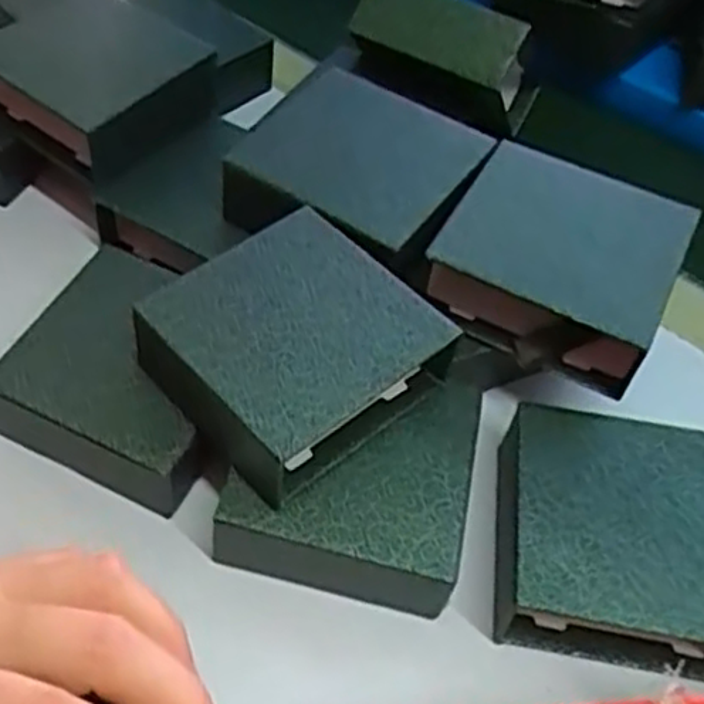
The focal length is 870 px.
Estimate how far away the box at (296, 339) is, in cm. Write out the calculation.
Endpoints: (197, 430), (381, 264)
Actual size ≈ 9.8 cm
Size in pixels = sqrt((381 - 197)^2 + (430 - 264)^2) = 248 px
Depth = focal length * actual size / size in pixels = 870 * 9.8 / 248 = 34.4 cm
